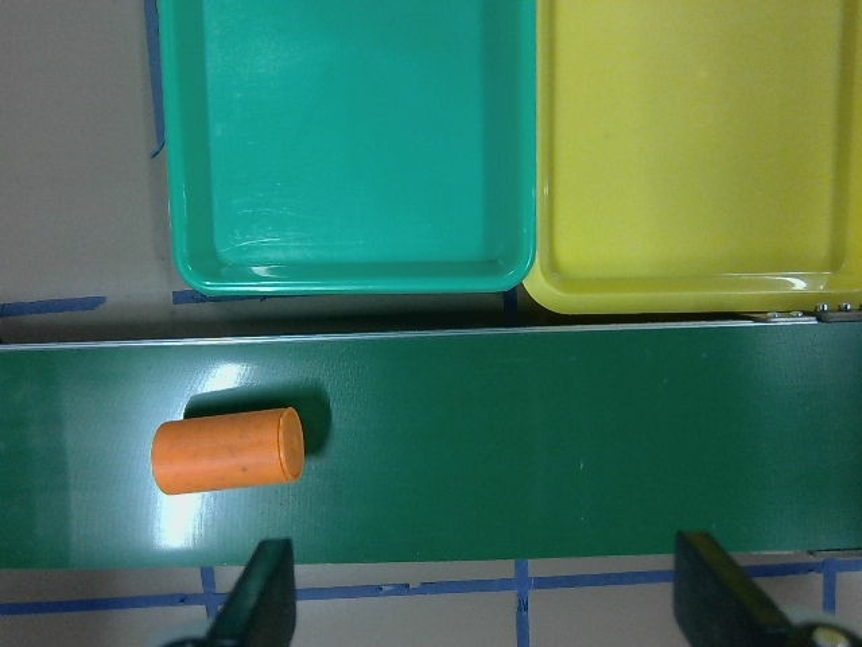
(1) Advance the TCP 9 cm along its approach direction: would it remain short of the plain orange cylinder?
Solution: yes
(2) Looking down from my wrist, is the plain orange cylinder off to my left?
Solution: yes
